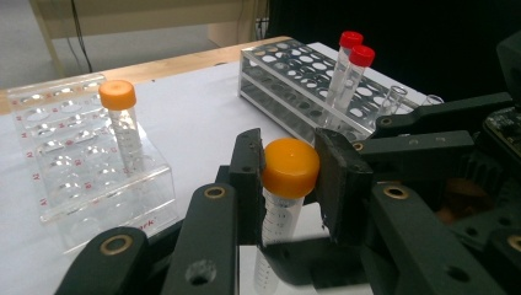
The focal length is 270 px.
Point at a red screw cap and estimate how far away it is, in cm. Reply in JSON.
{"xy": [363, 53], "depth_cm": 23.6}
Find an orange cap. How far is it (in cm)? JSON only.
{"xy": [290, 172], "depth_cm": 9.1}
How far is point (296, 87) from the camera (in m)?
0.307
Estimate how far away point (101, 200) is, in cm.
16.7
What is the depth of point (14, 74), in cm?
157.4
